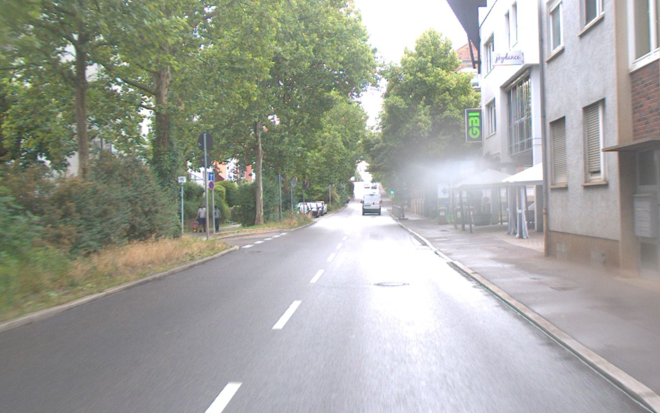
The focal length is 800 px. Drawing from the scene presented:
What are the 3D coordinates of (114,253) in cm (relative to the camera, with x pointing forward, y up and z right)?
(1657, -91, -434)

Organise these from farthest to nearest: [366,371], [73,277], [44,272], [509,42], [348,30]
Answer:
[348,30]
[509,42]
[73,277]
[44,272]
[366,371]

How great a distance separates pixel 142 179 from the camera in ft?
65.6

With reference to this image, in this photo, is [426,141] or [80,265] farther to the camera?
[426,141]

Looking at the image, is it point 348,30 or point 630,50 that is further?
point 348,30

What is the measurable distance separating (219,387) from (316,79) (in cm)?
4856

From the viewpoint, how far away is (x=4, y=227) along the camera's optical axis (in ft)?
40.3

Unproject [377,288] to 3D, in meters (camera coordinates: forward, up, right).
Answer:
(14.42, -1.41, 0.87)

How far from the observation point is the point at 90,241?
49.6 feet

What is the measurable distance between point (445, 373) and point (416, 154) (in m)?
54.1

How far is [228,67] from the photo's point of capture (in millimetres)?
31536

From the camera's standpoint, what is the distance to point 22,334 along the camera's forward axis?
9.80 metres

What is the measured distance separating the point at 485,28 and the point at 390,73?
2019cm

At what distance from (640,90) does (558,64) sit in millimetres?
5565

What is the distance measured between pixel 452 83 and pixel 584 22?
44.3 m

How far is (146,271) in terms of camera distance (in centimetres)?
1667

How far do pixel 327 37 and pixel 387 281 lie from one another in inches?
1220

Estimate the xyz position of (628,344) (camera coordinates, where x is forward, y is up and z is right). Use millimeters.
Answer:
(7835, -1329, 3002)

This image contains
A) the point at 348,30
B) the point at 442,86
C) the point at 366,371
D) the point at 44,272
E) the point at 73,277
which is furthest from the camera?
the point at 442,86

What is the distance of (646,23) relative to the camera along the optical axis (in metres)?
14.0

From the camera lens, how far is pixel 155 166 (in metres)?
20.7

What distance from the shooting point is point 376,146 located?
63.9m

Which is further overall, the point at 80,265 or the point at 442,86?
the point at 442,86
